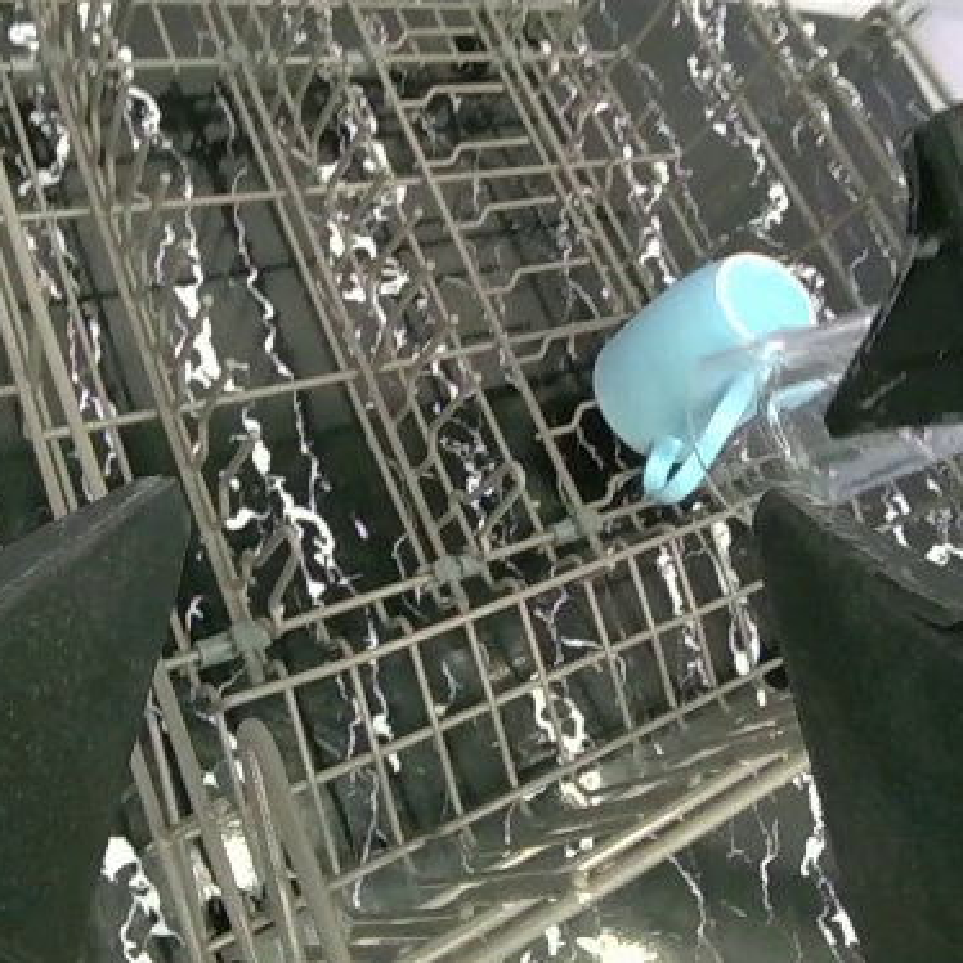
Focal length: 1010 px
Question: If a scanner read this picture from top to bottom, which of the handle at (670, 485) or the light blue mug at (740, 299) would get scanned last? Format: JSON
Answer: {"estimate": "the handle"}

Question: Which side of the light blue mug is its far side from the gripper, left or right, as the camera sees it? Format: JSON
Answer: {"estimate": "right"}

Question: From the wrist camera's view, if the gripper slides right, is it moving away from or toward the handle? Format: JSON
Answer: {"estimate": "toward"}

